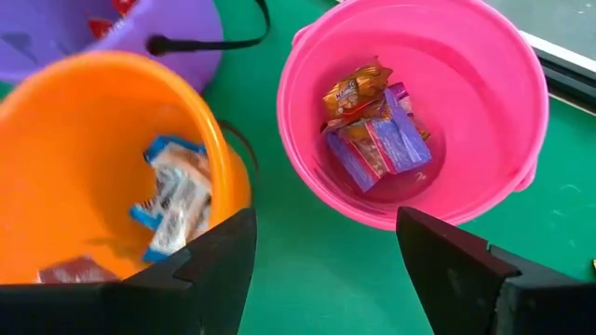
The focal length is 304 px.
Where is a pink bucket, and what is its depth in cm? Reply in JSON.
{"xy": [420, 102], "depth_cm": 26.7}
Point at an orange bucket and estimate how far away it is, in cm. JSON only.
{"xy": [93, 159], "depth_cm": 24.4}
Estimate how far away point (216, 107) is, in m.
0.32
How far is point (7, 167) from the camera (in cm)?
20.0
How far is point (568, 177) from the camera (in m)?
0.26
